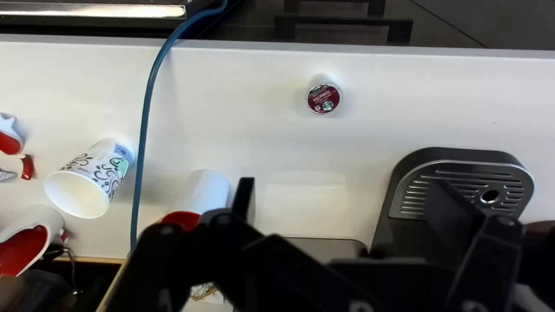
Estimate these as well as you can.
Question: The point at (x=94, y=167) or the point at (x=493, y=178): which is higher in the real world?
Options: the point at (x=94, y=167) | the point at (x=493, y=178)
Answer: the point at (x=94, y=167)

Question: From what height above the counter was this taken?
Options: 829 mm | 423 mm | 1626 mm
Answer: 423 mm

